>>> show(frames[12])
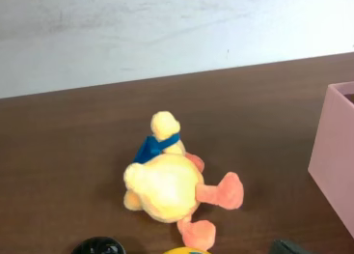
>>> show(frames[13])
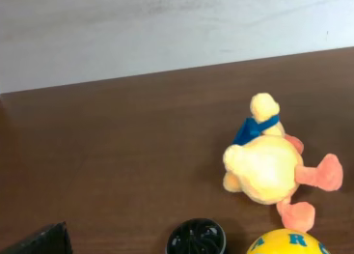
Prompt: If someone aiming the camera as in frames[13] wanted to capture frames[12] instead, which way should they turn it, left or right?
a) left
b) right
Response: b) right

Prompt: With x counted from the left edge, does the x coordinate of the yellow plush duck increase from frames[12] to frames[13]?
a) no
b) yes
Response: b) yes

